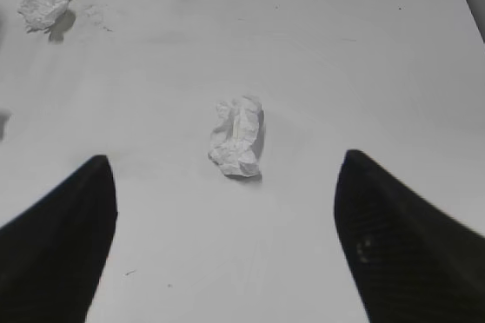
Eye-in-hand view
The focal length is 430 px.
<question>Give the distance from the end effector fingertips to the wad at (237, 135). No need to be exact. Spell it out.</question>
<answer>Twenty-five centimetres.</answer>
